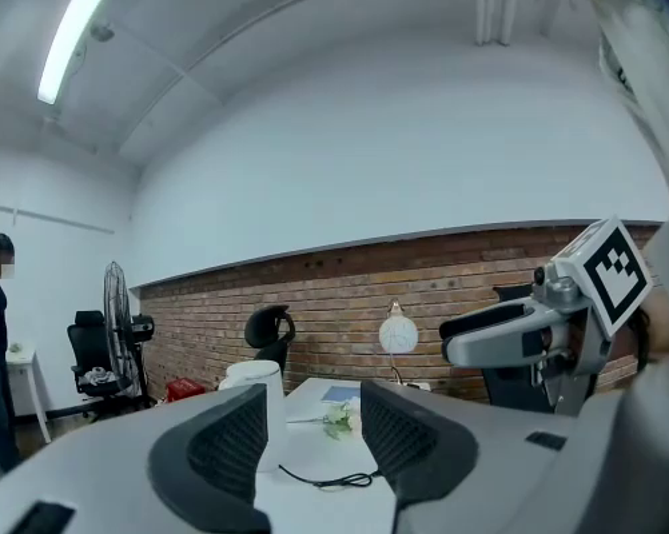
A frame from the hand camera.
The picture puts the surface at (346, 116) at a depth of 1.05 meters.
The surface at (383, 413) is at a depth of 0.07 meters.
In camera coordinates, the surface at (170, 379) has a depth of 1.45 meters.
